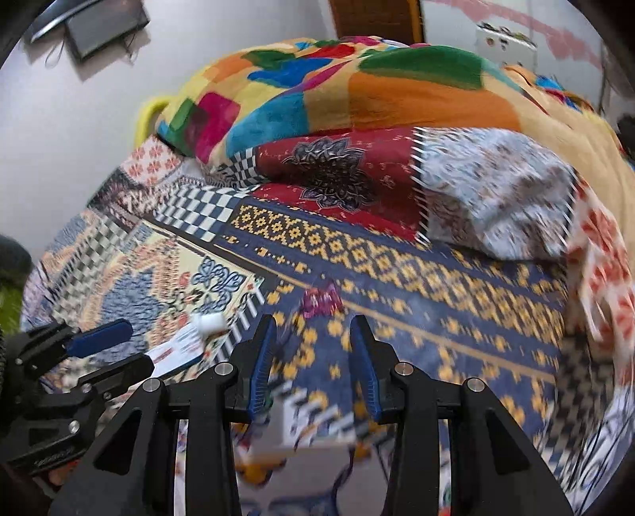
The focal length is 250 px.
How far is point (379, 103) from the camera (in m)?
0.207
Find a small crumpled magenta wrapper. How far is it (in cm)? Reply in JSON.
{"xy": [320, 302], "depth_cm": 15.6}
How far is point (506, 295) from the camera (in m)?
0.126
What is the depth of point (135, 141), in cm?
85.5
